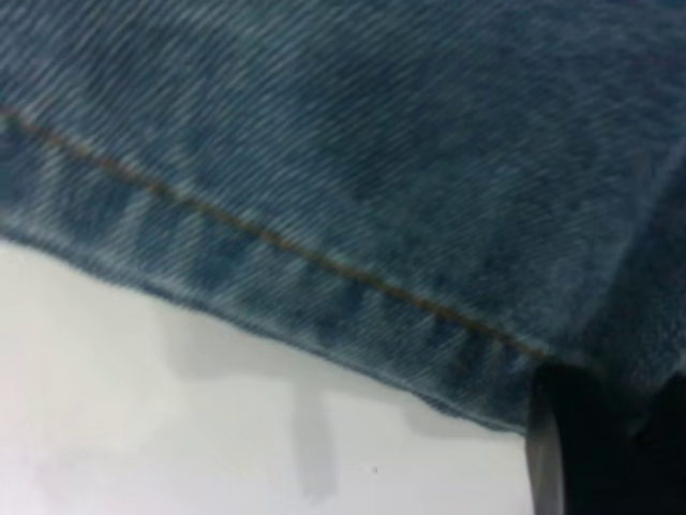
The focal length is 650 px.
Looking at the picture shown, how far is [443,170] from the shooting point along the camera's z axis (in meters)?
0.099

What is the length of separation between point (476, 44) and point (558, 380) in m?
0.061

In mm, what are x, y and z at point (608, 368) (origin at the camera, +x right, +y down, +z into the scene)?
(45, 18, 115)

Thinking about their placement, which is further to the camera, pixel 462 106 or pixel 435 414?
pixel 435 414

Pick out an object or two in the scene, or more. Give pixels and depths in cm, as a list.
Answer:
- stitched hem (266, 233): 9.9 cm

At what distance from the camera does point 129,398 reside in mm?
140

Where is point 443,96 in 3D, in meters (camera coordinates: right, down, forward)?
(0.013, -0.024, 0.094)

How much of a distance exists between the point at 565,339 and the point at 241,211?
0.060m

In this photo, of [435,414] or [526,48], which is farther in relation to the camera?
[435,414]

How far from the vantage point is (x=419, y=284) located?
107mm

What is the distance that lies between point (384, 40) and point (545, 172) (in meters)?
0.032

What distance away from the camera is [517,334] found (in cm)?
11.3

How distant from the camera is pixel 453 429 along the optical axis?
0.135 metres

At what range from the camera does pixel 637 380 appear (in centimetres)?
11.3

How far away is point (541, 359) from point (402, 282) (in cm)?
3.0

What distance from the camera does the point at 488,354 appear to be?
11.3 centimetres

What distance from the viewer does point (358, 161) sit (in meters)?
0.096
